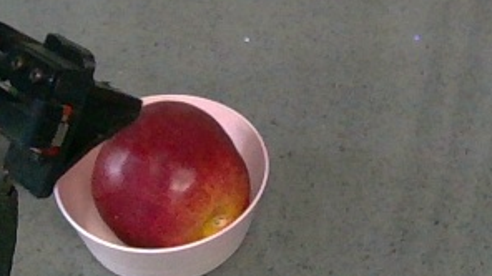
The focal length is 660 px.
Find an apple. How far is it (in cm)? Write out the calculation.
Pixel: (172, 183)
Edges: (114, 232), (224, 131)
Span in pixels = √((224 − 114)² + (232 − 131)²) = 149 px
Actual span ≈ 8.2 cm
Distance = focal length × actual span / span in pixels = 660 × 8.2 / 149 = 36.3 cm
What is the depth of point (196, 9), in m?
0.62
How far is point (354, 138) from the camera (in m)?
0.47
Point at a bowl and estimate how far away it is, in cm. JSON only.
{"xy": [153, 266], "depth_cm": 35.0}
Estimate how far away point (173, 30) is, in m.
0.59
